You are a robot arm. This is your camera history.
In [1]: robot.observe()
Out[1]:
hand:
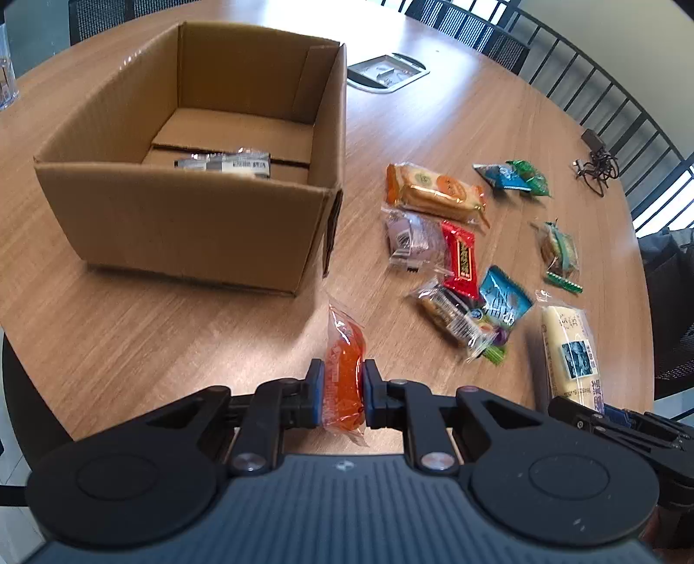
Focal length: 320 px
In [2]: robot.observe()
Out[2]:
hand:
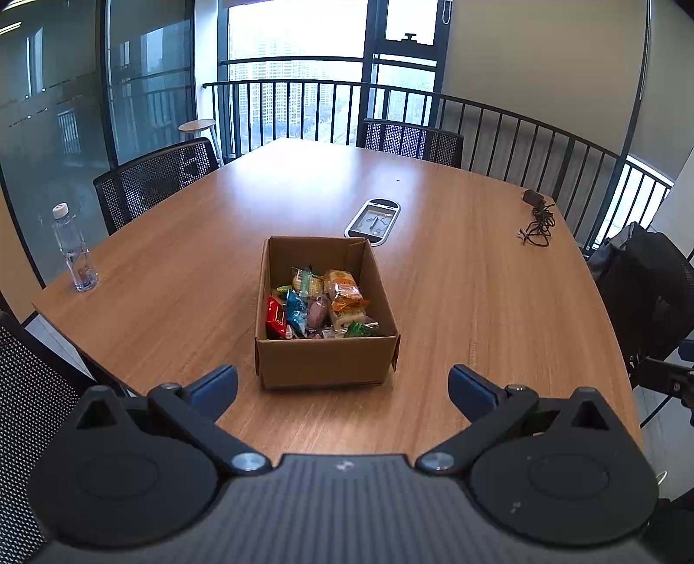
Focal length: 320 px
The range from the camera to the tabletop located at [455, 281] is 60.5cm.
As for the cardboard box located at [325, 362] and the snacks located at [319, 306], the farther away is the snacks.
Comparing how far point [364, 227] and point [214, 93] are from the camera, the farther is point [214, 93].
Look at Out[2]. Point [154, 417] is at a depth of 8.0cm.
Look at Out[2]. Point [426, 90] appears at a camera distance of 178.6cm.
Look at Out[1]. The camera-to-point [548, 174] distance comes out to 42.5cm.
